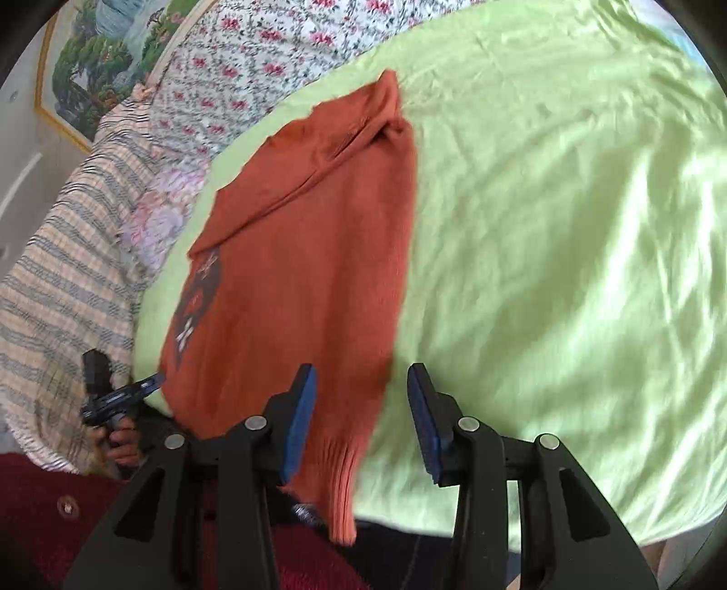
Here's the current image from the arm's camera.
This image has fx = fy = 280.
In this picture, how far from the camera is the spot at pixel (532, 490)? 5.4 cm
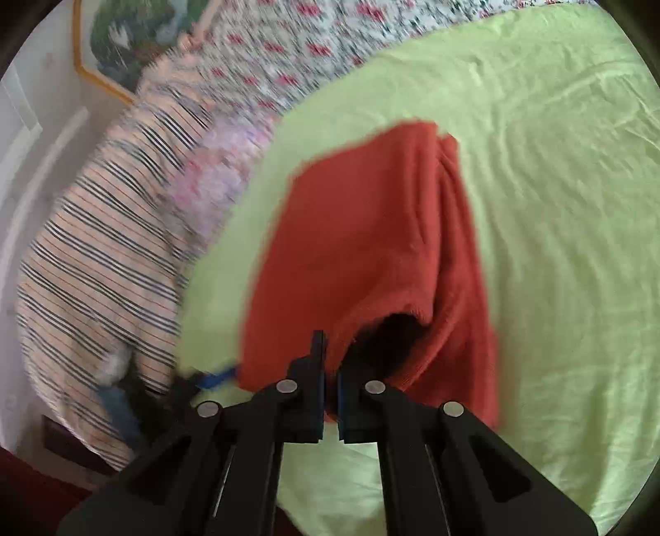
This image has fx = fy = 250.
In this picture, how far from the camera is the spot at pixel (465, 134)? 22.0 cm
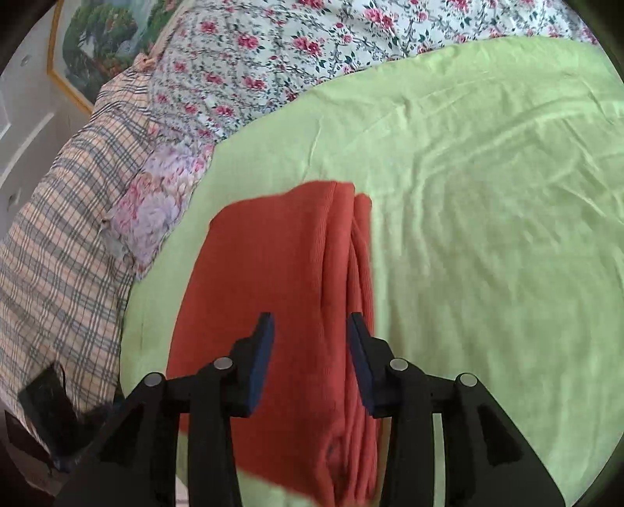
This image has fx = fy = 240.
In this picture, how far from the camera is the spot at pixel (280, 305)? 18.1 cm
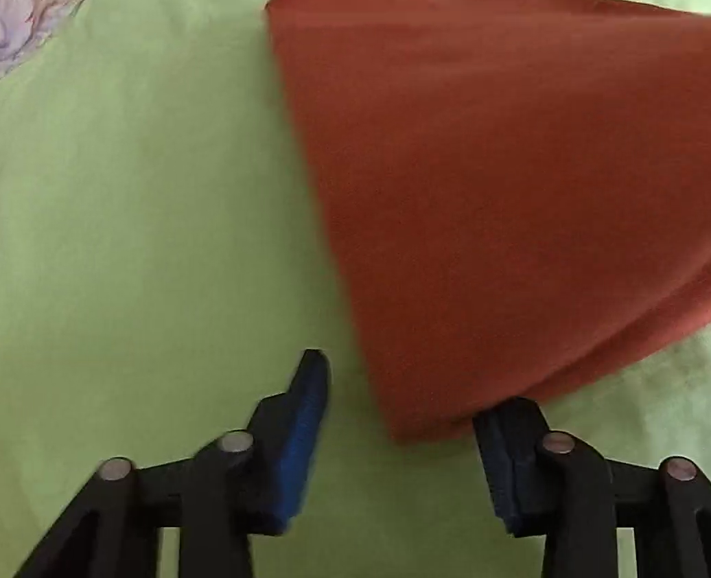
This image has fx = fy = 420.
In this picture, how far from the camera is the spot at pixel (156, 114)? 22.8 cm
